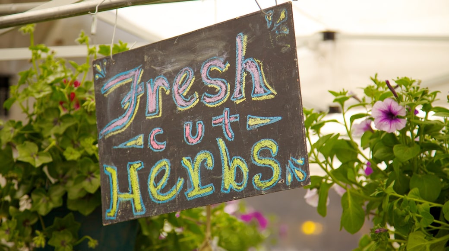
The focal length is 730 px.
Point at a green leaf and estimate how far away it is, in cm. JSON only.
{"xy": [351, 213], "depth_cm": 141.4}
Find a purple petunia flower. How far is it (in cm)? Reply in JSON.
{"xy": [388, 115], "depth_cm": 136.8}
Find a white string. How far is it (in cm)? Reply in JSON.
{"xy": [114, 33], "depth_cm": 138.0}
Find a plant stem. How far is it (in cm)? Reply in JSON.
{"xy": [417, 200], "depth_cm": 129.0}
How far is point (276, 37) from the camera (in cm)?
121.2
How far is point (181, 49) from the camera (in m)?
1.30
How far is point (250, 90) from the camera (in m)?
1.22
